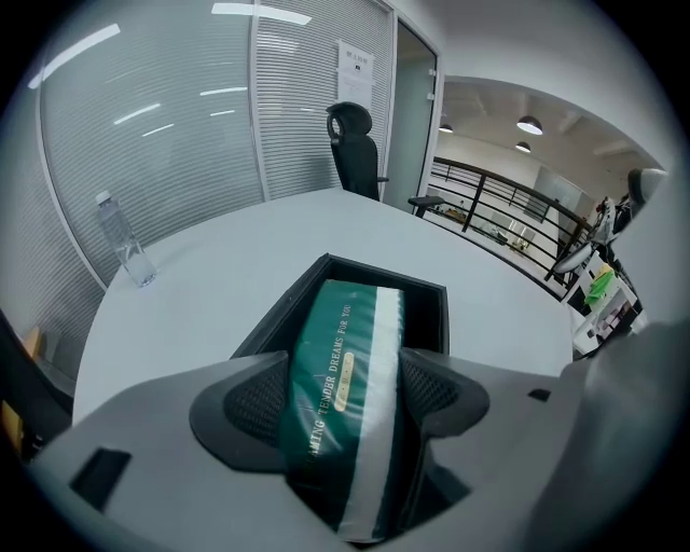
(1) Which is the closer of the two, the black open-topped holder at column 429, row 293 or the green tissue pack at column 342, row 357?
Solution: The green tissue pack.
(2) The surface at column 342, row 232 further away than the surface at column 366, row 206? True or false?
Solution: False.
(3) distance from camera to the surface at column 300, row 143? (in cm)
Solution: 78.7 centimetres.
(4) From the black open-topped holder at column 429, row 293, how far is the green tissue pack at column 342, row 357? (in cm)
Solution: 10.4 centimetres.
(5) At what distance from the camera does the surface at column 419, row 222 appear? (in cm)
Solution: 47.0 centimetres.
